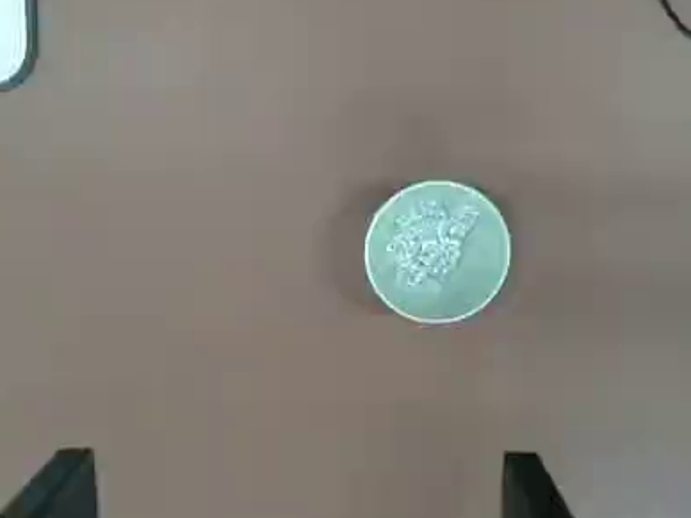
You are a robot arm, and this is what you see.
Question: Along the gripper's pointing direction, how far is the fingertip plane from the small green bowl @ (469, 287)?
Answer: Projected onto the approach axis, the distance from the fingertips to the small green bowl @ (469, 287) comes to 42.5 centimetres.

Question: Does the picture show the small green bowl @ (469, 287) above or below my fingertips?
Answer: In the picture, the small green bowl @ (469, 287) is above the fingertips.

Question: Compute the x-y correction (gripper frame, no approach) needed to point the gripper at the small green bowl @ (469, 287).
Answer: To center the small green bowl @ (469, 287) on the tool axis, the gripper moves 11.0 centimetres to the right and 4.3 centimetres down.

